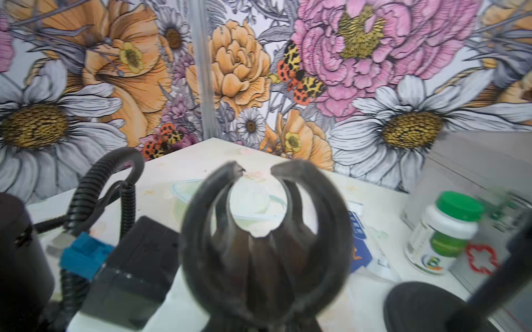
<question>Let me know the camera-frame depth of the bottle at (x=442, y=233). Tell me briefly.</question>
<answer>Somewhere near 9.0 inches.</answer>
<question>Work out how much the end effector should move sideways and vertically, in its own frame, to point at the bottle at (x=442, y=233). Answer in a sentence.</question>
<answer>Move the gripper 8.7 inches to the right and 2.9 inches down.</answer>
